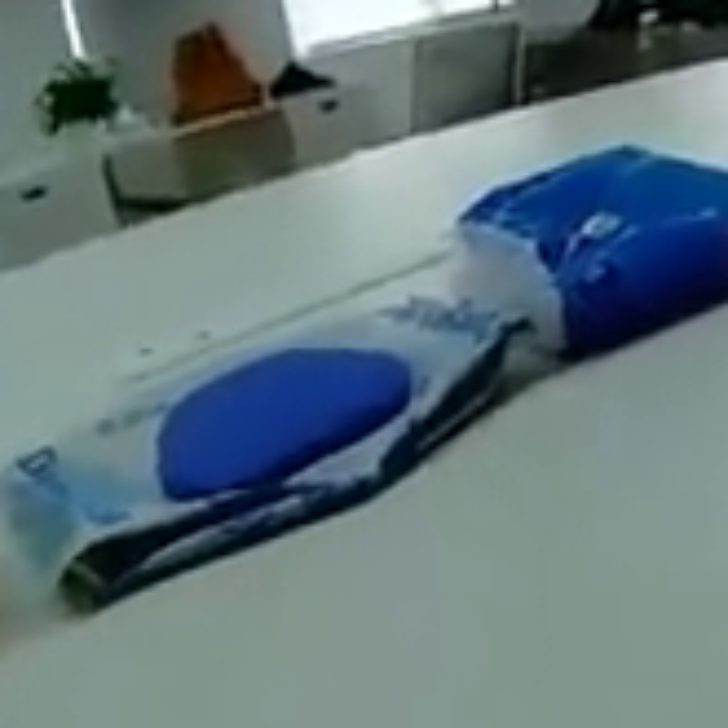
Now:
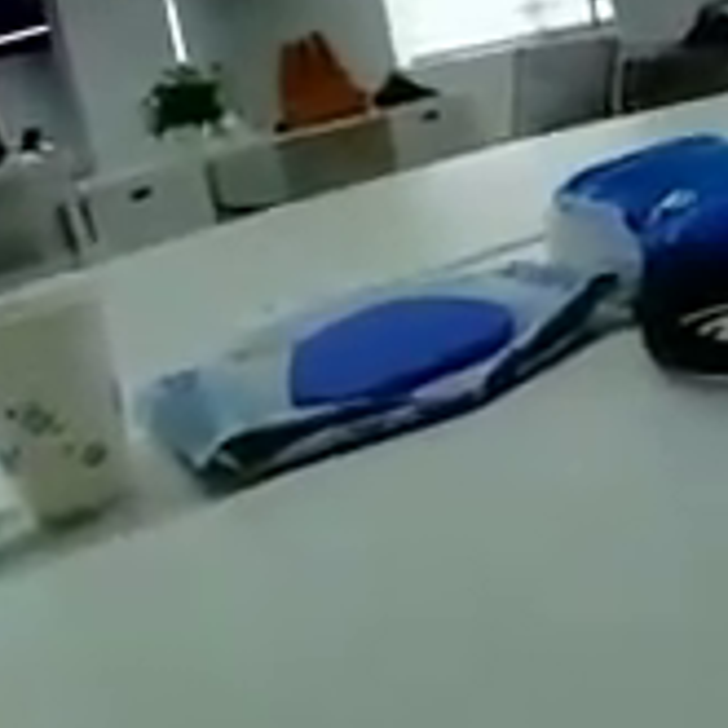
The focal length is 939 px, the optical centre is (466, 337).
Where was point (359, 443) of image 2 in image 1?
[237, 545]
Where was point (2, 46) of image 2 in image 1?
out of view
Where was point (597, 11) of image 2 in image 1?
out of view
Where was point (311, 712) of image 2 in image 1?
out of view
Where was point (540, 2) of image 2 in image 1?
out of view
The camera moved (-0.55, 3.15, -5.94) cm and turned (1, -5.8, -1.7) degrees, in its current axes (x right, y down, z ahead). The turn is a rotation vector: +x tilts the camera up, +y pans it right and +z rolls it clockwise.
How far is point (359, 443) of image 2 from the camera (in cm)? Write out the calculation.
In image 1: (237, 545)
Lens distortion: too large to triangulate
Depth by eye ≈ 37.9 cm
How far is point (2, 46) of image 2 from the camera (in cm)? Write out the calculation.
In image 1: out of view, so can't triangulate
Depth by eye ≈ 509.7 cm
